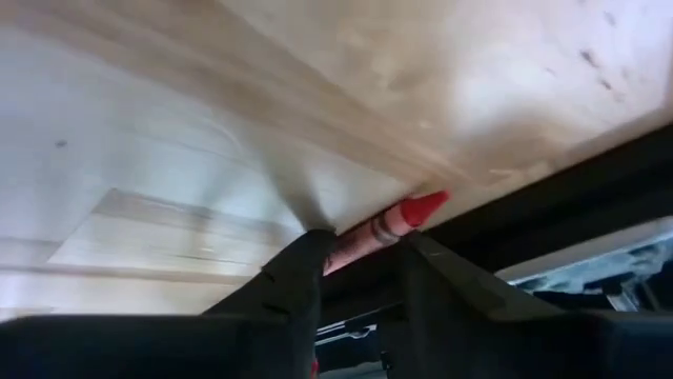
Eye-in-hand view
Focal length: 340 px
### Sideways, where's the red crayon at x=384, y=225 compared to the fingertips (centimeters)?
0.3 cm right

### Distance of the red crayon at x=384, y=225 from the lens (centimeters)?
9.4 cm

